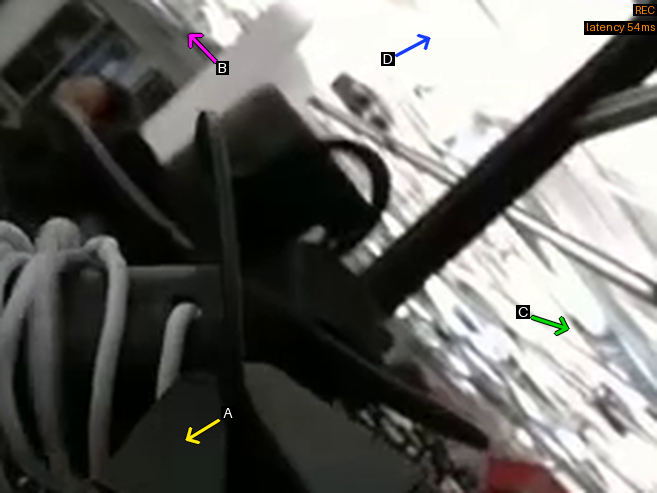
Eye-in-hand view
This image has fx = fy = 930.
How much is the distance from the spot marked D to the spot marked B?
Around 1.33 m.
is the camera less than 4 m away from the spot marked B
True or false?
False.
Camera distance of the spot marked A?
Around 0.08 m.
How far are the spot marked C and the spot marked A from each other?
Around 5.17 m.
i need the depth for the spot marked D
Around 4.91 m.
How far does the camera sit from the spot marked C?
Around 5.10 m.
